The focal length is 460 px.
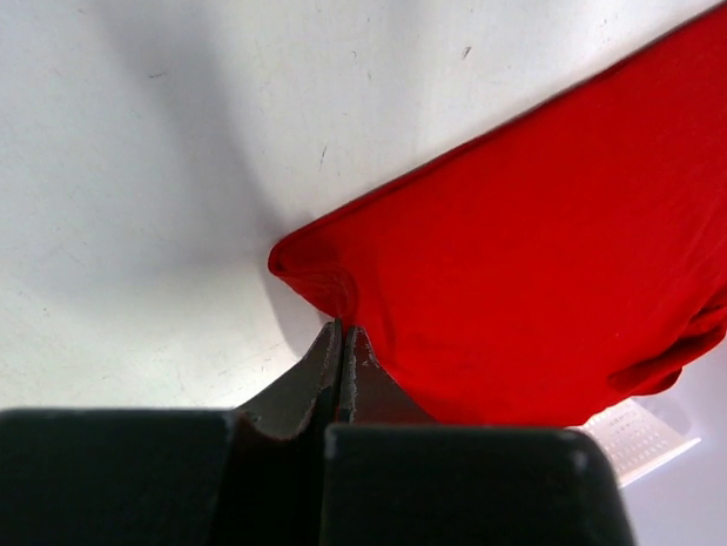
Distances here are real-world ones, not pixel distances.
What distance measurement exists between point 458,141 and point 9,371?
19.2 centimetres

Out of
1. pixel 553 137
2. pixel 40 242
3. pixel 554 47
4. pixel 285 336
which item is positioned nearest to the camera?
pixel 40 242

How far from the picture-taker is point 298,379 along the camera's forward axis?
0.095 m

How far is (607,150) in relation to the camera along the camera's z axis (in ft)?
0.704

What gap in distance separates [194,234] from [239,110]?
0.158 ft

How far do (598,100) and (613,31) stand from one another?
0.028 meters

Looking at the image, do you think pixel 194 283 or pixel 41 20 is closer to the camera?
pixel 41 20

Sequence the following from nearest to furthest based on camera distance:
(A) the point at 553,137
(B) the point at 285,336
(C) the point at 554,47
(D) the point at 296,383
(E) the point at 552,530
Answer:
(E) the point at 552,530 → (D) the point at 296,383 → (C) the point at 554,47 → (A) the point at 553,137 → (B) the point at 285,336

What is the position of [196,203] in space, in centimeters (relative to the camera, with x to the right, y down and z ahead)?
(-5.4, -2.3, 15.0)

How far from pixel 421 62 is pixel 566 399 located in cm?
52.3

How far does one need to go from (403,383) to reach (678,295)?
0.950 feet

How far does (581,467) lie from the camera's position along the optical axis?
31 millimetres

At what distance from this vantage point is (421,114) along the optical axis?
15.8cm

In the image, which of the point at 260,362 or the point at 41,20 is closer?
the point at 41,20

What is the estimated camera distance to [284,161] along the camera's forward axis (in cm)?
15.1

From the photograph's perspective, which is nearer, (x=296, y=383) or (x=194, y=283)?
(x=296, y=383)

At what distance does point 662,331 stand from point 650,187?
0.995ft

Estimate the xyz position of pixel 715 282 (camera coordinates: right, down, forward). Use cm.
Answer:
(34.0, 0.9, 43.7)

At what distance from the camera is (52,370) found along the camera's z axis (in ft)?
0.597

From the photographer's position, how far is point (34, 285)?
15.0 centimetres

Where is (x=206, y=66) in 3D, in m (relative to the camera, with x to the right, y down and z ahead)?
(-0.041, -0.054, 0.120)

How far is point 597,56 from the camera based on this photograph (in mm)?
169

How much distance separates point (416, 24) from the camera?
133 mm
